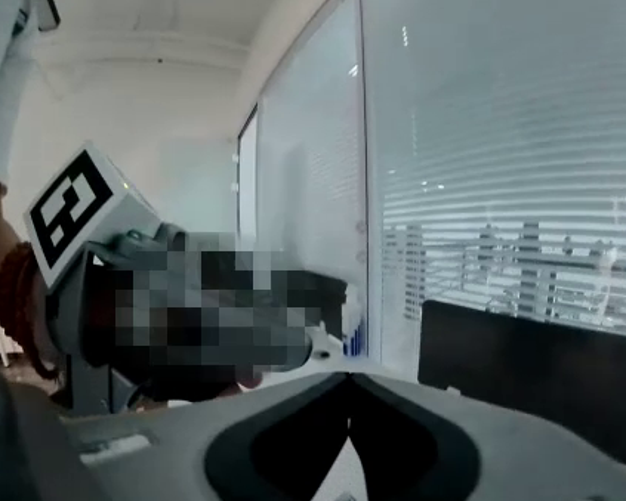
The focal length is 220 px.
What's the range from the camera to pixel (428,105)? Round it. 0.43 meters, roughly.
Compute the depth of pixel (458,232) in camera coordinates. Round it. Roughly 0.40 meters from the viewpoint.
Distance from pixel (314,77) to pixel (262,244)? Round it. About 1.06 meters.
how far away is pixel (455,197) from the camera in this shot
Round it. Maybe 0.40 meters.
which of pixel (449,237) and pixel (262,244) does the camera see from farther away Pixel (262,244) is deeper.
